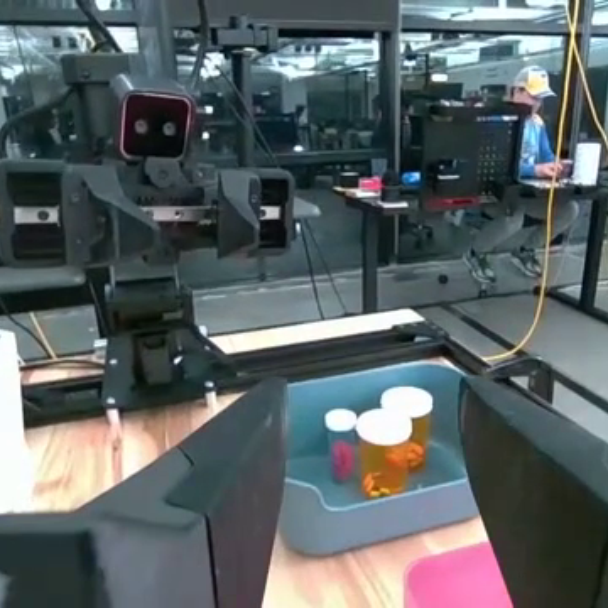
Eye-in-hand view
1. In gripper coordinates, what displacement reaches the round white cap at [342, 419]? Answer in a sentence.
The TCP reaches the round white cap at [342, 419] after a tool-frame translation of 0.001 m left, 0.208 m down and 0.321 m forward.
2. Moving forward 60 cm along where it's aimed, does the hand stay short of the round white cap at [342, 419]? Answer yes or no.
no
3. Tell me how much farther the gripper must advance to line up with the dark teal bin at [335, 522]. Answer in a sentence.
The dark teal bin at [335, 522] lies ahead of the gripper tips, along the gripper axis, by 0.215 m.
